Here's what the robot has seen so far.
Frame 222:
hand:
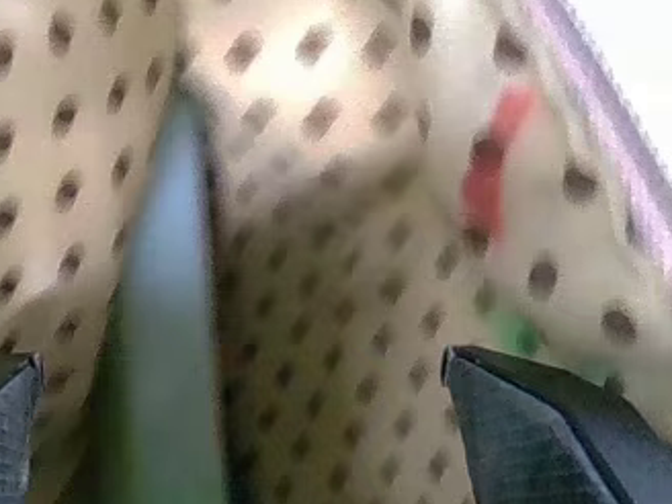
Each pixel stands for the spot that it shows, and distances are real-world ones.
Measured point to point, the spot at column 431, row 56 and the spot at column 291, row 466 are 0.084 meters apart.
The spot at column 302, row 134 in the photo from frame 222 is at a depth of 0.133 meters.
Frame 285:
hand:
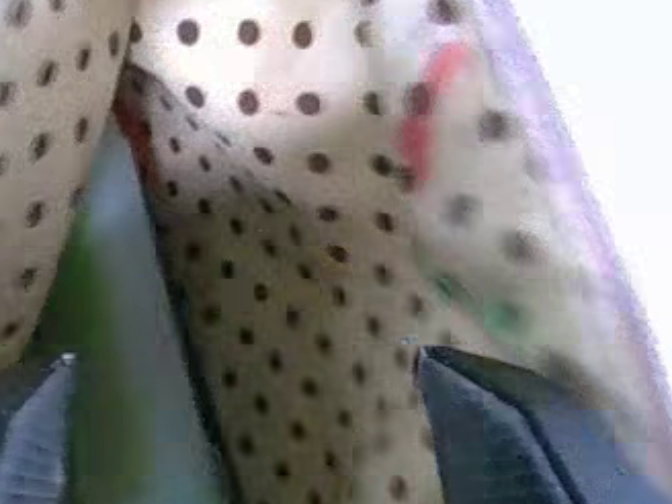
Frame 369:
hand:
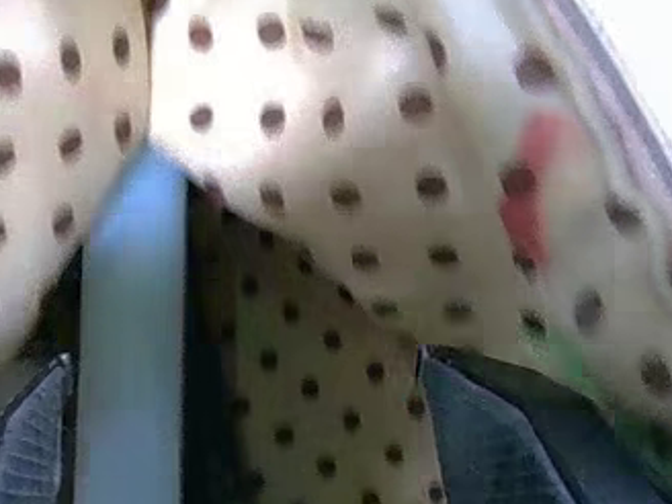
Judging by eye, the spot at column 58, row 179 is 0.098 meters from the camera.
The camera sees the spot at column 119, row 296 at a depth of 0.111 meters.
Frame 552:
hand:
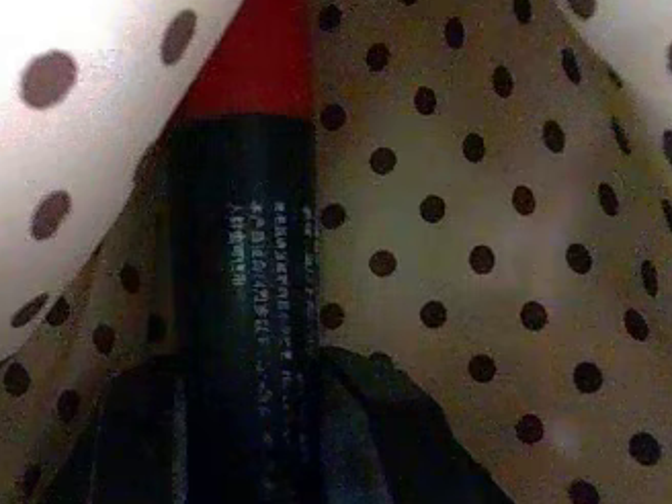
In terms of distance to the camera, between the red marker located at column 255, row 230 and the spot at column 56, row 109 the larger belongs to the red marker located at column 255, row 230.
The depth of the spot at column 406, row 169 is 0.107 meters.
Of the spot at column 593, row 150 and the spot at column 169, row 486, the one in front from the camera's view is the spot at column 169, row 486.
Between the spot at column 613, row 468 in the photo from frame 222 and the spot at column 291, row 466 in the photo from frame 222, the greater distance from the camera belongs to the spot at column 291, row 466 in the photo from frame 222.
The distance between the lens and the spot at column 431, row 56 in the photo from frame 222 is 0.093 meters.
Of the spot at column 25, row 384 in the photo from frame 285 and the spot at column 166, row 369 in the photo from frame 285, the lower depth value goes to the spot at column 25, row 384 in the photo from frame 285.
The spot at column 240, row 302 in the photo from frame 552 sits 0.086 meters from the camera.
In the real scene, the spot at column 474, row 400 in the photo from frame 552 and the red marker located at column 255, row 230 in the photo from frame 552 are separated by 0.036 meters, point to point.
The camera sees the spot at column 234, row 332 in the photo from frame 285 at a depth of 0.140 meters.
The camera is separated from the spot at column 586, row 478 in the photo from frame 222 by 0.072 meters.
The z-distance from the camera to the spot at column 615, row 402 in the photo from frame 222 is 0.082 meters.
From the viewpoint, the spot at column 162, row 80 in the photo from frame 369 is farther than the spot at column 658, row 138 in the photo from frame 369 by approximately 0.040 meters.
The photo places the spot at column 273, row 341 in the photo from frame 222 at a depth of 0.148 meters.
